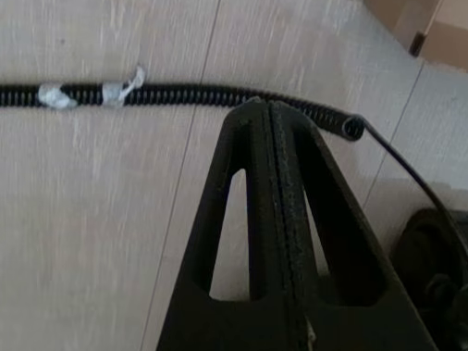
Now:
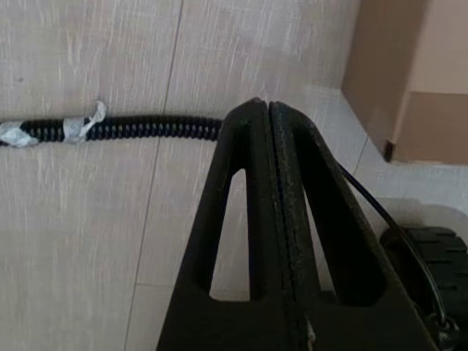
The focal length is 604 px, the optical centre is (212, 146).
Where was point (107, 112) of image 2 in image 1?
[146, 78]
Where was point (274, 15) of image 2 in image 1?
out of view
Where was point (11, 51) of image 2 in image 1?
[55, 13]
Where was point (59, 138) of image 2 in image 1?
[98, 101]
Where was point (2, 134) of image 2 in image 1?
[42, 95]
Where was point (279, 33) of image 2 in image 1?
[320, 6]
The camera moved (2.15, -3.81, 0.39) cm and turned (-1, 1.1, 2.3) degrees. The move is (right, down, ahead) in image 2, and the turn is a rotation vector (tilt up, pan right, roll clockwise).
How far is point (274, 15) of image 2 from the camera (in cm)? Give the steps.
Match in image 1: out of view, so can't triangulate
Depth ≈ 52.3 cm
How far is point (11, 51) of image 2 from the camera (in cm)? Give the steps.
Match in image 1: (55, 13)
Lens distortion: small
With the camera's turn undone = (55, 13) rotated by (1, -1.1, -2.3) degrees = (36, 8)
Disparity in y = 8 - 51 = -43 px
Pixels from centre = 8 - 146 = -138 px
Depth = (focal length × move down - pixels from centre × move ahead) / disparity = (604 × (-3.81) - (-138) × 0.39) / (-43) = (-2301.24 - (-53.82)) / (-43) = -2247.42 / (-43) = 52.3 cm
